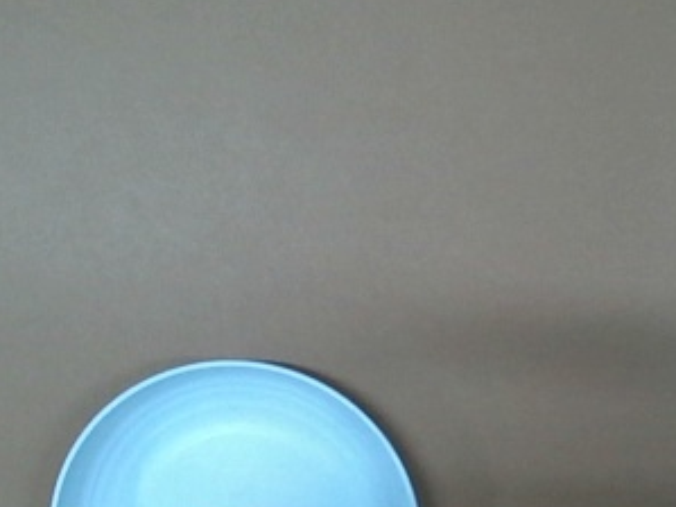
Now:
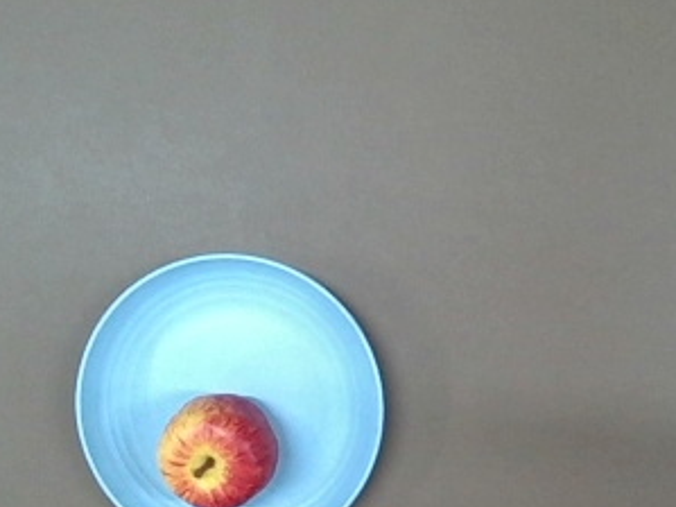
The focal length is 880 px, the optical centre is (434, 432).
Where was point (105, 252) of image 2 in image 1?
[71, 359]
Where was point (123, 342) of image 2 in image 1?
[101, 468]
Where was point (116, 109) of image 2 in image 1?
[72, 187]
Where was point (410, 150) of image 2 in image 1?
[433, 216]
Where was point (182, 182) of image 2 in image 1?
[158, 270]
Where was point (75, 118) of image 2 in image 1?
[23, 201]
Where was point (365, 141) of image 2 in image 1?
[378, 208]
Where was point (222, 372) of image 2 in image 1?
[224, 494]
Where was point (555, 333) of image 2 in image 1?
[616, 423]
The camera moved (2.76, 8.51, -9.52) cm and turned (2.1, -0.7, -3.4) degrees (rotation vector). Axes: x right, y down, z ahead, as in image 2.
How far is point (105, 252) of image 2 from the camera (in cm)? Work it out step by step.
Same point in image 1: (71, 359)
Lens distortion: small
With the camera's turn undone = (71, 359) rotated by (-2.1, 0.7, 3.4) degrees = (88, 371)
Parallax in y = 371 - 252 = 119 px
Pixels from centre = 371 - 432 = -61 px
Depth = (focal length * move down - pixels from centre * move ahead) / parallax = (880 * 8.51 - (-61) * (-9.52)) / 119 = (7488.8 - 580.72) / 119 = 6908.08 / 119 = 58.1 cm
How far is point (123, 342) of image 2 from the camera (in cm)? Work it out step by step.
Same point in image 1: (101, 468)
Lens distortion: small
With the camera's turn undone = (101, 468) rotated by (-2.1, 0.7, 3.4) degrees = (110, 481)
Parallax in y = 481 - 342 = 139 px
Pixels from centre = 481 - 432 = 49 px
Depth = (focal length * move down - pixels from centre * move ahead) / parallax = (880 * 8.51 - 49 * (-9.52)) / 139 = (7488.8 - (-466.48)) / 139 = 7955.28 / 139 = 57.2 cm
